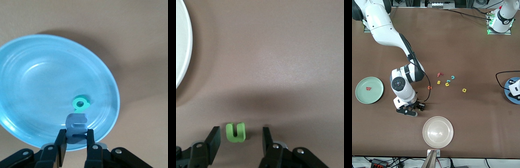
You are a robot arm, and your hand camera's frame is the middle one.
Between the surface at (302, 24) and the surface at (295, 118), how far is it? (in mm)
Around 115 millimetres, point to point.
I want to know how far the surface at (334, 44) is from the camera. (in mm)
About 163 millimetres from the camera.
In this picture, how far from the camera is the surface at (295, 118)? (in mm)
About 167 millimetres.
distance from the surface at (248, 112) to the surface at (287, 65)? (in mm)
roughly 78 millimetres
